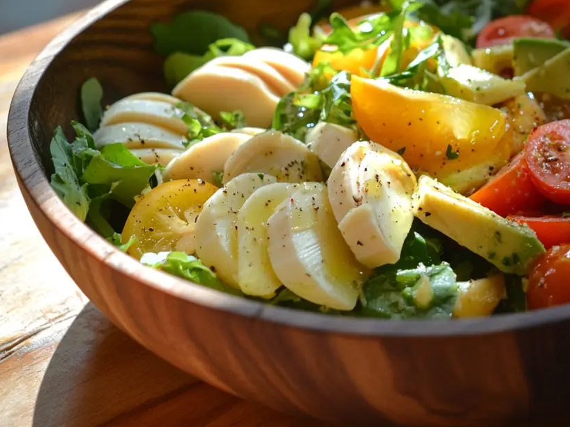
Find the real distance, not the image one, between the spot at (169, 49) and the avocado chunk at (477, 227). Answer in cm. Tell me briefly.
approx 17.0 centimetres

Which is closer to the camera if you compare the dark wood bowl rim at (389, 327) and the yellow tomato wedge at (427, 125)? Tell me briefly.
The dark wood bowl rim is closer.

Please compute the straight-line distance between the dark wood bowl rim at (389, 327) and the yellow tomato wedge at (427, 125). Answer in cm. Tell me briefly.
I'd say 11.8 centimetres.

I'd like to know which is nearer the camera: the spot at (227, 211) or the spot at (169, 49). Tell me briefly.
The spot at (227, 211) is closest.

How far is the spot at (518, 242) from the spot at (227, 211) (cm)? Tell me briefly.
~9.0 centimetres

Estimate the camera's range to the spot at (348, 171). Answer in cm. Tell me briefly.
Estimated at 39.7 centimetres.

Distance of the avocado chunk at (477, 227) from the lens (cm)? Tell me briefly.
Estimated at 39.1 centimetres.

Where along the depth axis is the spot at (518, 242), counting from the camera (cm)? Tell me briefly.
The spot at (518, 242) sits about 38.8 centimetres away.

